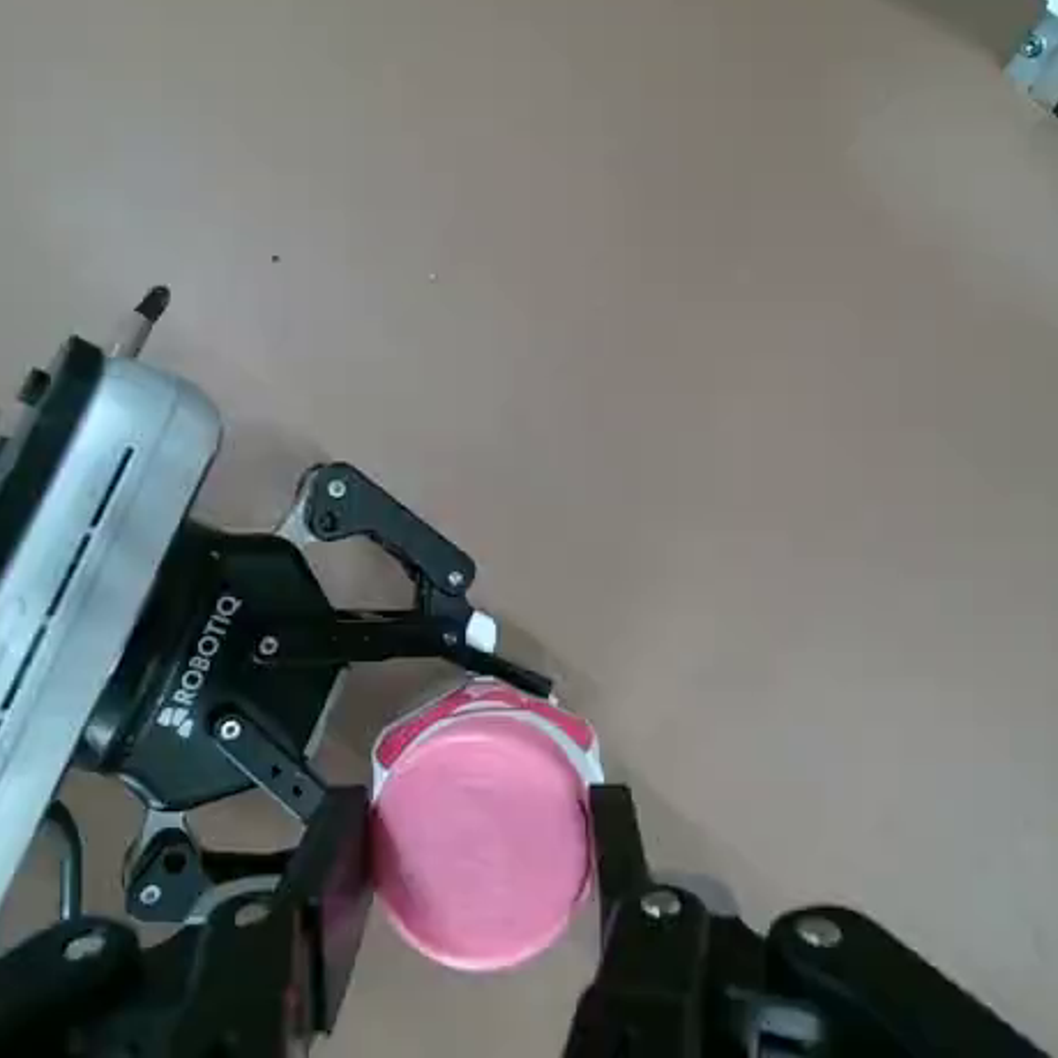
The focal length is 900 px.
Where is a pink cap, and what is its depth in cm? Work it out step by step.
Pixel: (480, 805)
Opposite edges: (481, 715), (481, 969)
Size in the image = 969 - 715 = 254 px
Real size ~ 4.1 cm
Distance from the camera = focal length * real size / size in the image = 900 * 4.1 / 254 = 14.5 cm
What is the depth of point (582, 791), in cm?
15.2
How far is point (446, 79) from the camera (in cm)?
39.0
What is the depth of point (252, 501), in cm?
36.5
